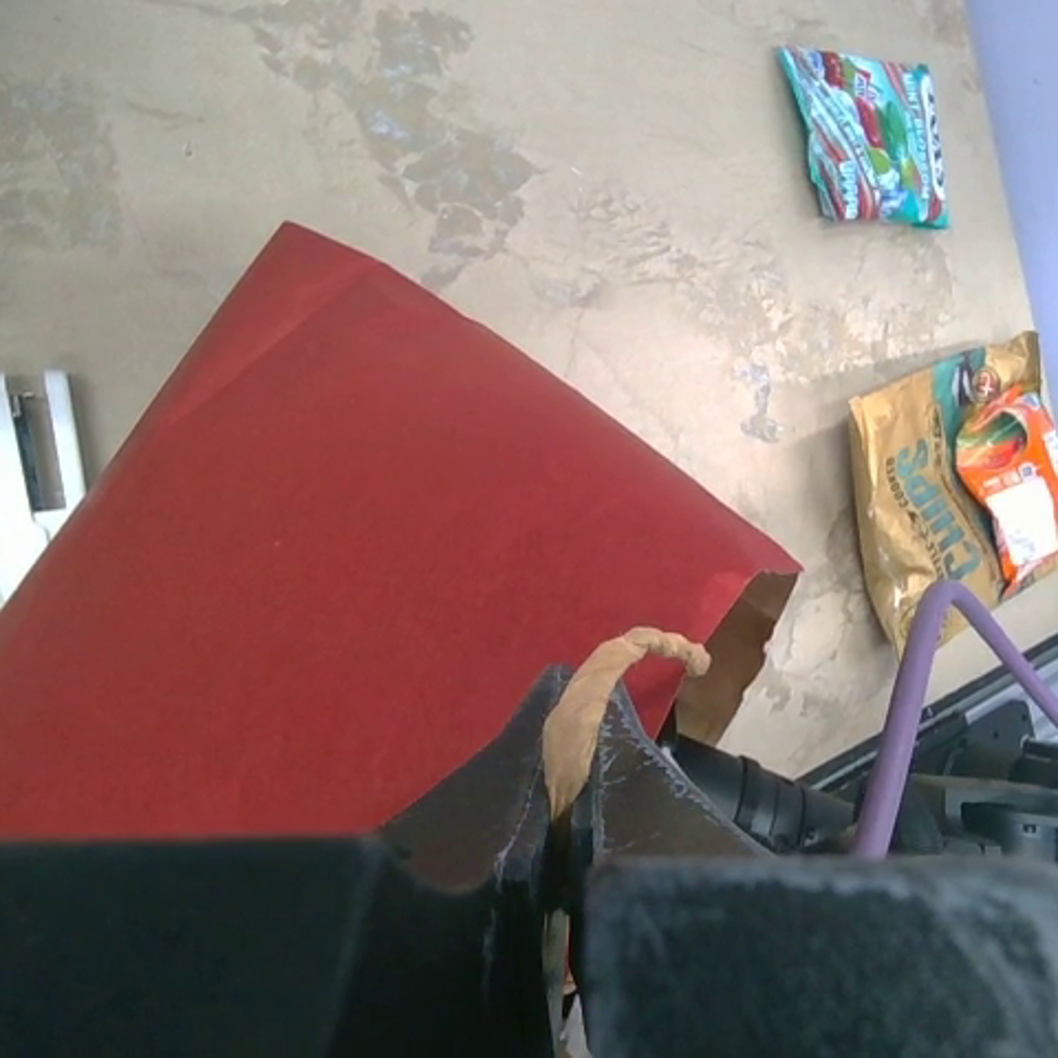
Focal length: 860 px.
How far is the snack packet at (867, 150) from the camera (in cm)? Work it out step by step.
Real size ~ 12.6 cm
Edges: (853, 55), (877, 216)
Apparent size = sqrt((877 - 853)**2 + (216 - 55)**2) = 163 px
Depth = focal length * real size / apparent size = 860 * 12.6 / 163 = 66.5 cm
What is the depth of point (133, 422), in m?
0.404
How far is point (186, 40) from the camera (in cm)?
42.5
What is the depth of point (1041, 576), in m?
0.755
